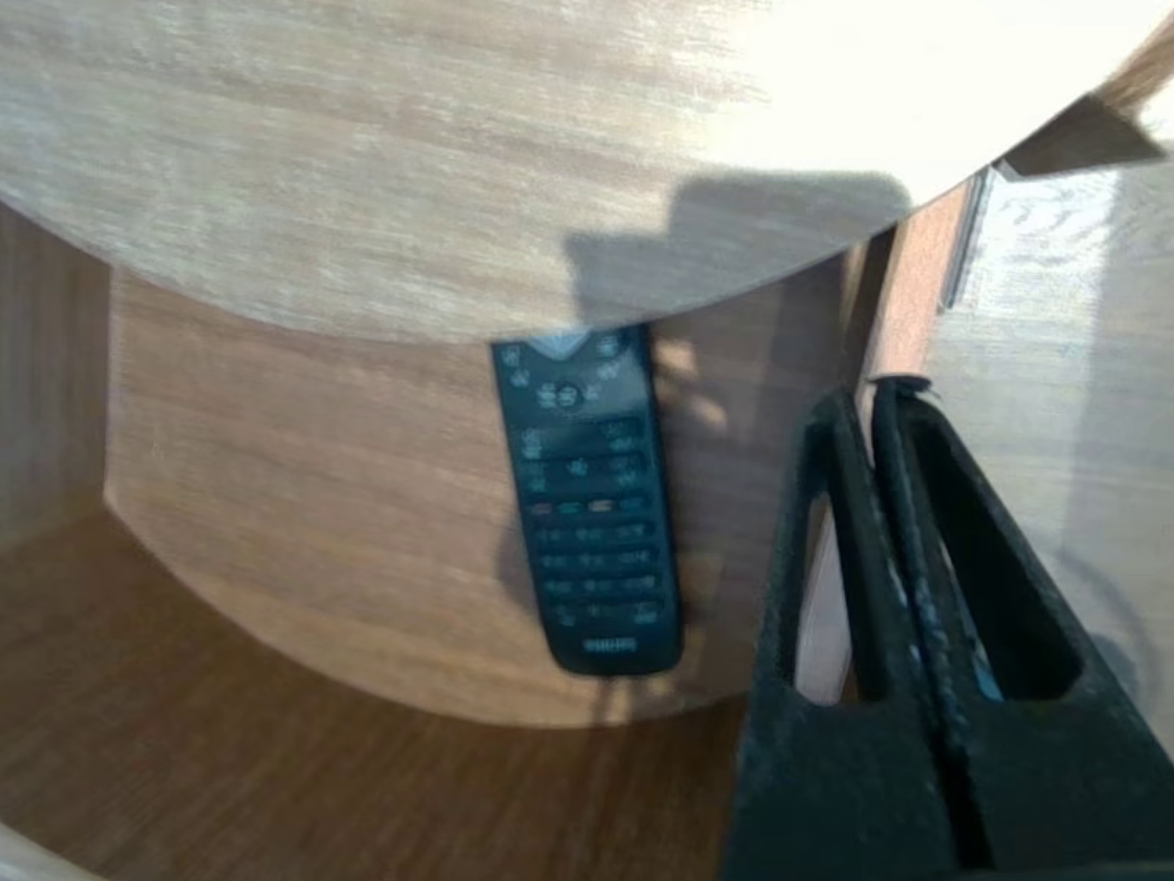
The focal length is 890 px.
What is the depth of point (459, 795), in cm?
29.0
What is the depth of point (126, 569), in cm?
31.3
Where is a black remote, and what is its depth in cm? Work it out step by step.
Location: (574, 375)
Endpoints: (520, 515), (665, 494)
Size in pixels = √((665 − 520)² + (515 − 494)²) = 147 px
Actual size ≈ 4.9 cm
Depth = focal length × actual size ÷ size in pixels = 890 × 4.9 ÷ 147 = 29.7 cm
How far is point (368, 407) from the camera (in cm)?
30.7
